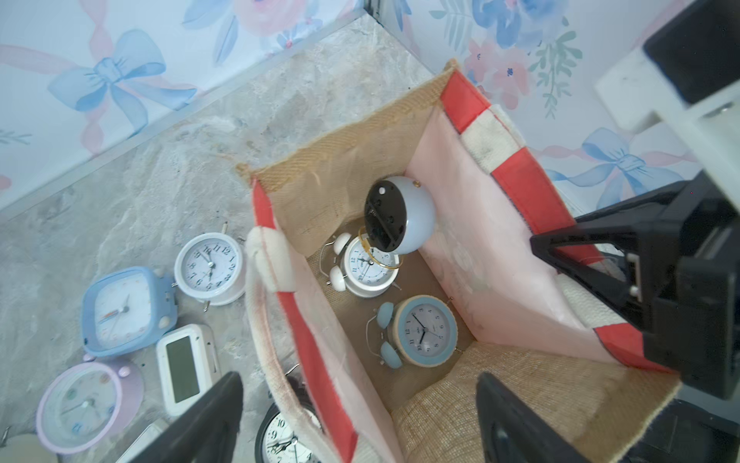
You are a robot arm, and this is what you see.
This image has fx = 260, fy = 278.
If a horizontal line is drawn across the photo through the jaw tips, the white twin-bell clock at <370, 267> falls above it.
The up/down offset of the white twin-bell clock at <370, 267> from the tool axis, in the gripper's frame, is 11 cm down.
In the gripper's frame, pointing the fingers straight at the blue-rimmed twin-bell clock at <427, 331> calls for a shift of 8 cm right and 17 cm down.
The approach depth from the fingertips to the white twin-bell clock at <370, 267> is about 23 cm.
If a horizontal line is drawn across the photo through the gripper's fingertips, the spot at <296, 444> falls below it.
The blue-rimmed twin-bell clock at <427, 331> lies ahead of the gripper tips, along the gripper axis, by 18 cm.
